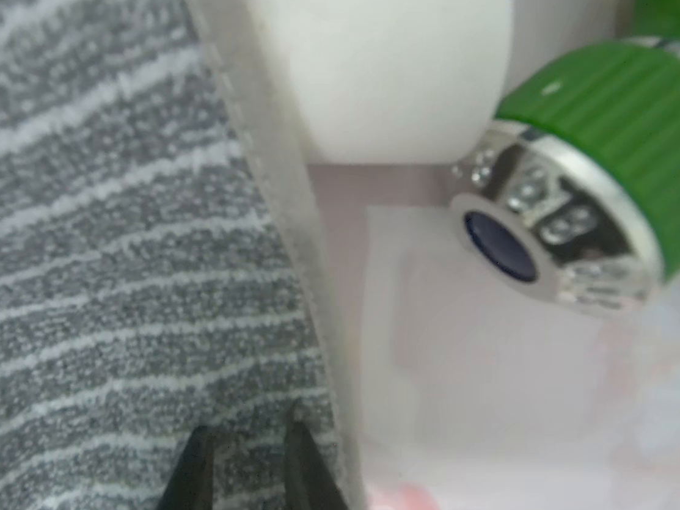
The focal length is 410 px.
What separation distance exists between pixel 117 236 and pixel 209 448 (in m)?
0.046

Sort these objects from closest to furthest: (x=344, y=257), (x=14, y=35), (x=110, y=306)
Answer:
1. (x=14, y=35)
2. (x=110, y=306)
3. (x=344, y=257)

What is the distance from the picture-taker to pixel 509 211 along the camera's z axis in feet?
0.245

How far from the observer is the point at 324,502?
75 mm

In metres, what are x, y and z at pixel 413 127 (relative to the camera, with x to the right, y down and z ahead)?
(0.010, -0.018, 0.064)

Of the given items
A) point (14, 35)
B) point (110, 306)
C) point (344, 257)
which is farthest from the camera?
point (344, 257)

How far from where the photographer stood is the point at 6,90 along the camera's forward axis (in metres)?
0.058

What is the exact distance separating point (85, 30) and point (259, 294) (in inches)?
2.09

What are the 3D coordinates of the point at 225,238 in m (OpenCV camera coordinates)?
(-0.021, -0.003, 0.074)

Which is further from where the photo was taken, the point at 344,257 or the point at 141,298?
the point at 344,257

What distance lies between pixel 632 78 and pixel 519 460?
3.60 inches

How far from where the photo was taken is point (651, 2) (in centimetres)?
8.6

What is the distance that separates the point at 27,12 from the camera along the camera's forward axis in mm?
54

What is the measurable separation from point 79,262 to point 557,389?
0.119m

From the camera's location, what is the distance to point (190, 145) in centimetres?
6.4

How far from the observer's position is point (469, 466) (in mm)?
123

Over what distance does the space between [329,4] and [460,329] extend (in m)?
0.081

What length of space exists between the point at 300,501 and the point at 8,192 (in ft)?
0.245

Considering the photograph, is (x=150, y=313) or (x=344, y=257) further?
(x=344, y=257)

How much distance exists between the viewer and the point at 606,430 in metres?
0.128

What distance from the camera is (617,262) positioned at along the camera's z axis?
0.072m

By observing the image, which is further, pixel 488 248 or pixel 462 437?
pixel 462 437

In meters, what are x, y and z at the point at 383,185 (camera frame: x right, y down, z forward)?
(0.009, -0.016, 0.100)
